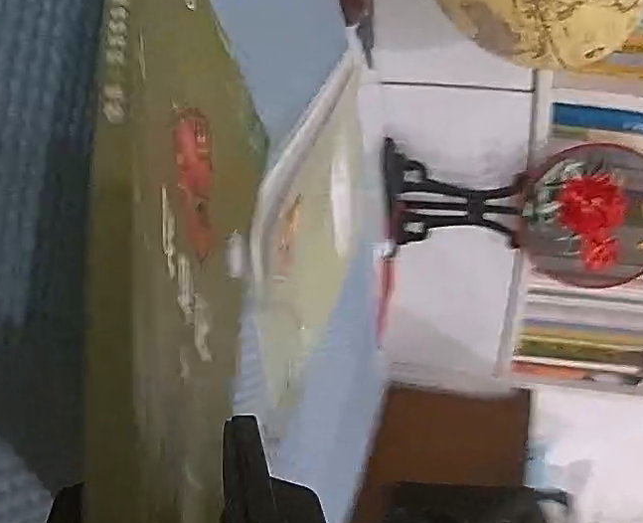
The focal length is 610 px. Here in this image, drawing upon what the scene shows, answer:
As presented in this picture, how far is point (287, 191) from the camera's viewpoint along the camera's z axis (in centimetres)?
30.4

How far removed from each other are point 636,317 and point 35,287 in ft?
2.935

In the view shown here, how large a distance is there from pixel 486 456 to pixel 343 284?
1.732 feet

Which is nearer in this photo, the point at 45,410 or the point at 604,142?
the point at 45,410

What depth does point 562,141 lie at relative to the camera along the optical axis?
0.649 metres

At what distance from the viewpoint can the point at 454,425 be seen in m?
0.923

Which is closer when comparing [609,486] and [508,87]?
[508,87]

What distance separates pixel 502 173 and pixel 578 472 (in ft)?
2.062

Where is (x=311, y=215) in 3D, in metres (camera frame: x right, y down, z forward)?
(-0.005, -0.026, 0.350)

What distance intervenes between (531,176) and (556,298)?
272 millimetres

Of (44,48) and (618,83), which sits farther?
(618,83)

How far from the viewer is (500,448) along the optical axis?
0.872 metres

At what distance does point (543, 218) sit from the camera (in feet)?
2.248

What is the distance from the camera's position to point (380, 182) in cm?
67.2

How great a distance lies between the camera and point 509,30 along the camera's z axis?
1.288ft

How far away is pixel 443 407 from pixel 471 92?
519 millimetres

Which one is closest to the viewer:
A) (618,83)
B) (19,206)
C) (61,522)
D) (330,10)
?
(61,522)

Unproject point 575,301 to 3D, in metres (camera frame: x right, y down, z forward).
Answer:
(0.379, 0.055, 0.848)

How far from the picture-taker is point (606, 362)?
0.900 meters

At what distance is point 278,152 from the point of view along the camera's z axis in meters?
0.296

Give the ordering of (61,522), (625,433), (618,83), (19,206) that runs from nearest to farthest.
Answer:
(61,522) → (19,206) → (618,83) → (625,433)

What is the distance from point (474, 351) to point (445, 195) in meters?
0.299

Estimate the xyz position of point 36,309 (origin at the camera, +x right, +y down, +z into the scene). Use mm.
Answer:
(-70, 12, 138)
